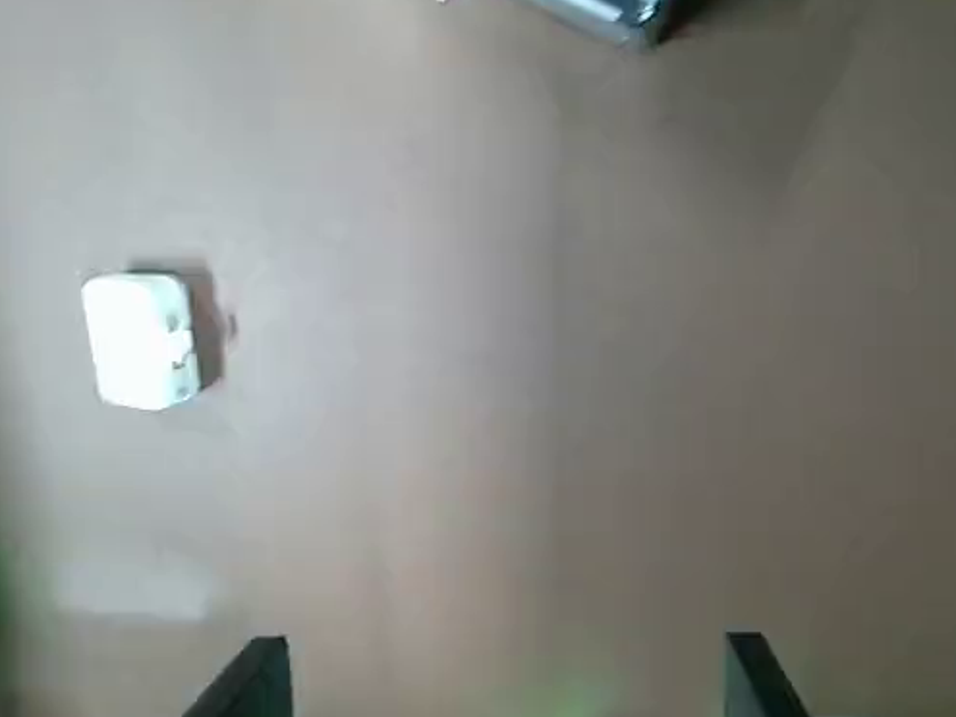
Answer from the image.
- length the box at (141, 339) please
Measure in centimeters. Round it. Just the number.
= 11
